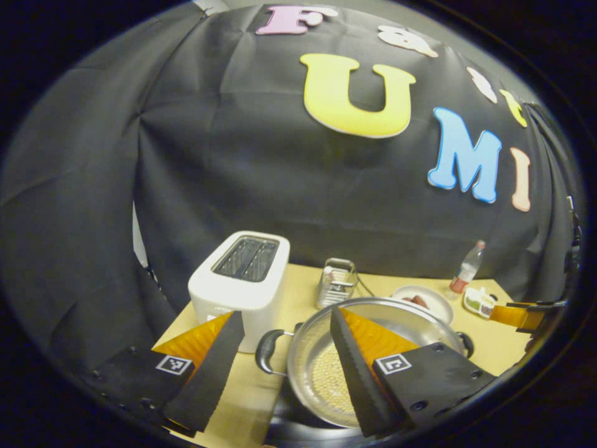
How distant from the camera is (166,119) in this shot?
0.46 meters

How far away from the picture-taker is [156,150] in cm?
49.8

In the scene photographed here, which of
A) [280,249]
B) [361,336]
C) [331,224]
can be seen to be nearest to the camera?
[361,336]

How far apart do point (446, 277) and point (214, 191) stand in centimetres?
91.4

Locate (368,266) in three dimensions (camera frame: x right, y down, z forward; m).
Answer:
(0.233, 0.156, 0.613)

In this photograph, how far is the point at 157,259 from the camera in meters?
0.68

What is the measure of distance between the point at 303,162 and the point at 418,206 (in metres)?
0.38

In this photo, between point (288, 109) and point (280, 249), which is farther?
point (288, 109)

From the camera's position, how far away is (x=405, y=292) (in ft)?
1.63

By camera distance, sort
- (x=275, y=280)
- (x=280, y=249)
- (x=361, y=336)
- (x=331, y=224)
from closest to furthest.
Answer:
(x=361, y=336), (x=275, y=280), (x=280, y=249), (x=331, y=224)

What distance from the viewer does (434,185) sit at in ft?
1.62

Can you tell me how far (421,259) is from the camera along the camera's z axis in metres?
0.58

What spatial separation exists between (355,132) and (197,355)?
1.859 feet

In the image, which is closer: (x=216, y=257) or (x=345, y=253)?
(x=216, y=257)

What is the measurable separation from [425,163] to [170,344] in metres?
0.66

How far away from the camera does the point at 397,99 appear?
1.369ft

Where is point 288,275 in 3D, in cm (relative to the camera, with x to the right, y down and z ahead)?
(-2.7, 17.4, 56.7)

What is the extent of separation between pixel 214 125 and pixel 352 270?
605 mm

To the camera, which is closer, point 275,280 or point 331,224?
point 275,280

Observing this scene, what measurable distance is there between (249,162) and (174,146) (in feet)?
0.88

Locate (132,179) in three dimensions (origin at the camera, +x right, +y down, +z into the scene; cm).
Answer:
(-52.8, -16.6, 45.3)

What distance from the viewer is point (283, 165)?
515 mm

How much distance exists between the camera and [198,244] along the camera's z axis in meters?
0.62
